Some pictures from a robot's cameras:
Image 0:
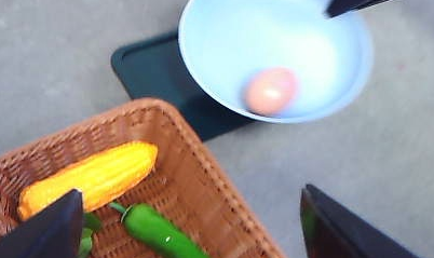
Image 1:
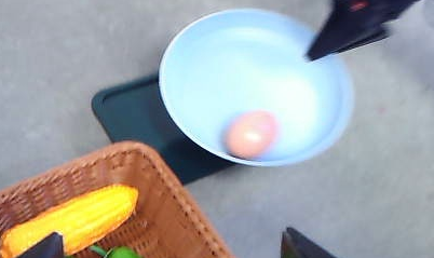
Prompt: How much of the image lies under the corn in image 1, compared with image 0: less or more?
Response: Less

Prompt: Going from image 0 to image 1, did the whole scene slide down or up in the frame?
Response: Down

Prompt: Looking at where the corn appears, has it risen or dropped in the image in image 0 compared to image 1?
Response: Risen

